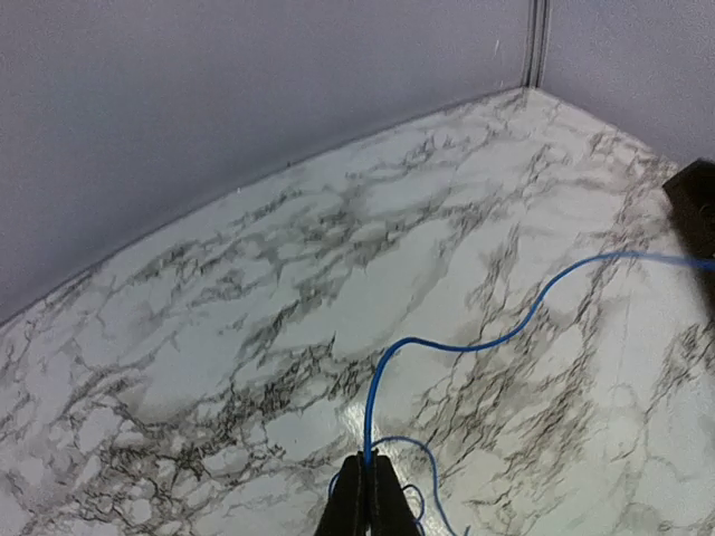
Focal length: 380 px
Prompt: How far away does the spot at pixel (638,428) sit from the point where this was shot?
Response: ~8.9 in

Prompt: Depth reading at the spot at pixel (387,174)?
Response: ~18.5 in

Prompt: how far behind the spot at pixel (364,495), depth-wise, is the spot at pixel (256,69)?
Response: ~13.7 in

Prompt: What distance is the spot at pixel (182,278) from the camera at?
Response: ~15.3 in

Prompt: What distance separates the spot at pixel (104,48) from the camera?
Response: ~11.8 in

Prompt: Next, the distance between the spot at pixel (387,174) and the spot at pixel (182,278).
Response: ~11.0 in

